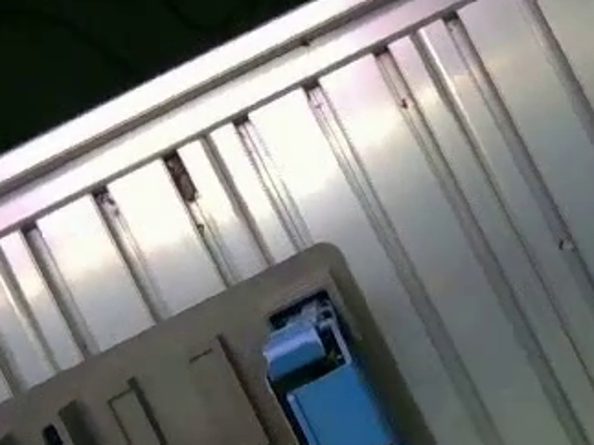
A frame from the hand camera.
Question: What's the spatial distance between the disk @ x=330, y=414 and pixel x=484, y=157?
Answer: 203 mm.

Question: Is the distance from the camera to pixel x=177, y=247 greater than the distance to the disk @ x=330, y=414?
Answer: Yes.

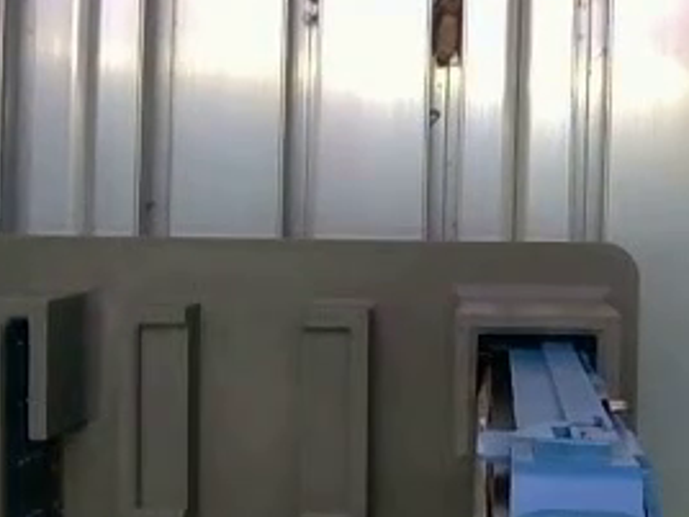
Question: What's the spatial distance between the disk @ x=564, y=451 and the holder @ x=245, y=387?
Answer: 147 mm.

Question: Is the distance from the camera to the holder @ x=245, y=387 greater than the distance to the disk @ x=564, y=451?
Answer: Yes.

